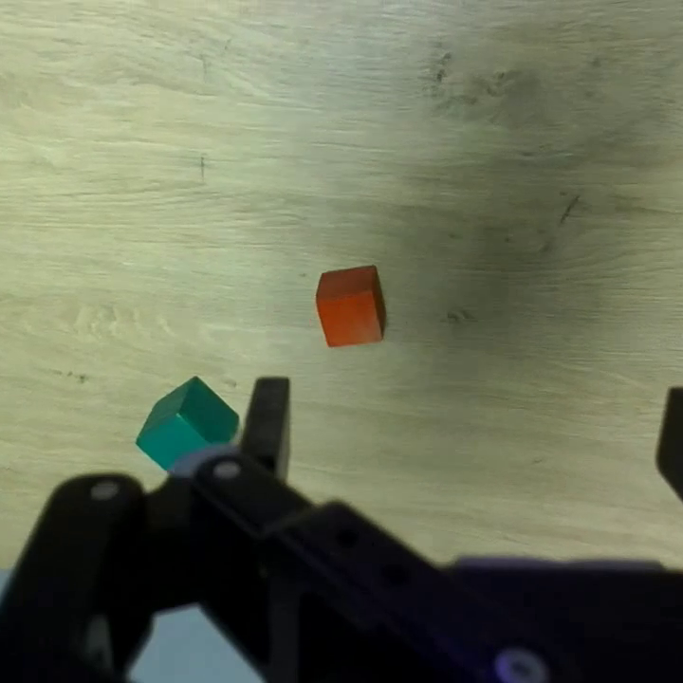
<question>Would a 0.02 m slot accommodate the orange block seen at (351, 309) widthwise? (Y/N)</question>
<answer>N</answer>
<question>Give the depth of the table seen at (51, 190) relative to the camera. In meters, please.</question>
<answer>About 0.482 m</answer>
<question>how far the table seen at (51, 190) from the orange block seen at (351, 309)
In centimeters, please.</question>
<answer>About 22.4 cm</answer>
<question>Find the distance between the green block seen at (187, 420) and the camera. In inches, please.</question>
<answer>About 20.9 in</answer>
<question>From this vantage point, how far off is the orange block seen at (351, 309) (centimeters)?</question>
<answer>About 47.2 cm</answer>
